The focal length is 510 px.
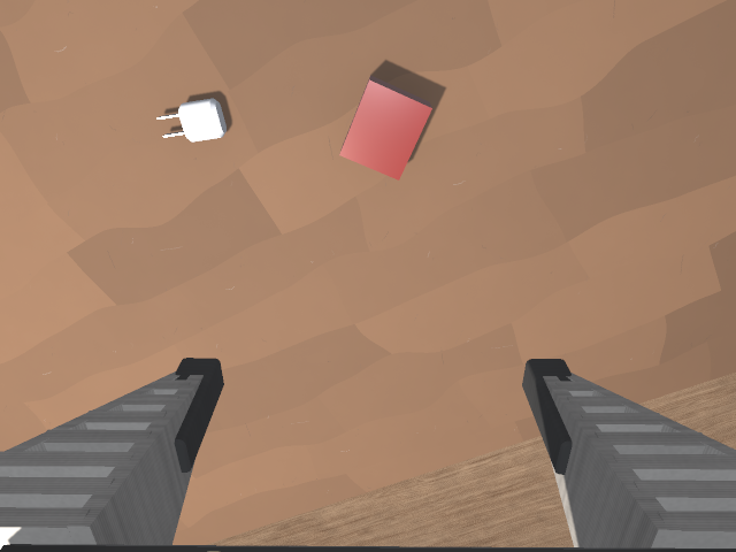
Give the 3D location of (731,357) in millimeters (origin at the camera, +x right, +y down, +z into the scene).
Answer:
(325, 72, 459)

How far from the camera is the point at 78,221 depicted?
41.8cm

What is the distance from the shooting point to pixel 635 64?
35.2 centimetres

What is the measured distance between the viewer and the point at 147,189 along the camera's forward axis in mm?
403

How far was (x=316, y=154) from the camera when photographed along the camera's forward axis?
387mm

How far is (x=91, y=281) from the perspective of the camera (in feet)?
1.46

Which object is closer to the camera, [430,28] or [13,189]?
[430,28]

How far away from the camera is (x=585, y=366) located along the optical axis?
46.9 cm

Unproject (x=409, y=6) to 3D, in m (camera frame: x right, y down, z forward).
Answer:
(0.028, -0.178, 0.339)

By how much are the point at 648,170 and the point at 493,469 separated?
5.299ft

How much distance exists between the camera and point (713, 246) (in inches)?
16.19

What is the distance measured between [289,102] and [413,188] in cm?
11.1

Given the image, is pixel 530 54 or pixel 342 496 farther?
pixel 342 496

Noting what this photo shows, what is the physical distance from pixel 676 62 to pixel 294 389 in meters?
0.40

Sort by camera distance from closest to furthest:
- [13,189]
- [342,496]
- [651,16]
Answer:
[651,16] → [13,189] → [342,496]

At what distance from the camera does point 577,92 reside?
0.36 meters

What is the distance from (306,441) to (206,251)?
0.731 ft
